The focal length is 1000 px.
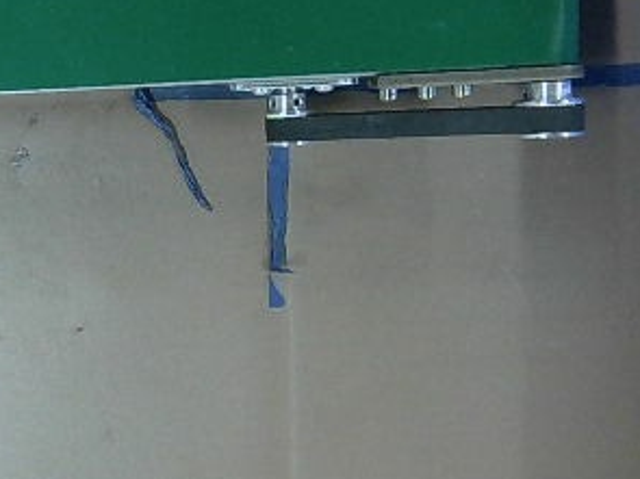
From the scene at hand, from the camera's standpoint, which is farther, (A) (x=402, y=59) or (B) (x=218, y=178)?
(B) (x=218, y=178)

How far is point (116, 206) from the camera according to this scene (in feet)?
1.474

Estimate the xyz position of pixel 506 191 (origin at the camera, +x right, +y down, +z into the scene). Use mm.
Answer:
(84, -22, 463)

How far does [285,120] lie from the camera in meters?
0.406

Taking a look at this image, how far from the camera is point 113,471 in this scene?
0.469 m

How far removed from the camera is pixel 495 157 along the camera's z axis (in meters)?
0.460

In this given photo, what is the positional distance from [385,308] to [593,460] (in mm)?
123

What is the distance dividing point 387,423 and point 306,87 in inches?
6.84

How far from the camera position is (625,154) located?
0.464 metres

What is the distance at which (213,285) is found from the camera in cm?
45.9

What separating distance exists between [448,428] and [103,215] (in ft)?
0.619

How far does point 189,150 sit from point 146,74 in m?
0.079

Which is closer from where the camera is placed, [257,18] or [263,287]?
[257,18]

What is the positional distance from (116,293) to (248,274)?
6.1cm

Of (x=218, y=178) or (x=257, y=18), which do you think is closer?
(x=257, y=18)

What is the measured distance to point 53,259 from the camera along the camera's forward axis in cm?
45.1

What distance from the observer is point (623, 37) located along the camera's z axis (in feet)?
1.495

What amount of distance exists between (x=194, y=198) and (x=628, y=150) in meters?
0.197

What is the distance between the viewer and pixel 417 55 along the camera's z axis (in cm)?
37.9

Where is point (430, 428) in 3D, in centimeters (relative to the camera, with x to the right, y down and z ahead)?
(5.1, 8.8, 47.8)

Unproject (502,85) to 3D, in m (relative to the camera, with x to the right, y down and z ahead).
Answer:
(0.069, -0.059, 0.389)
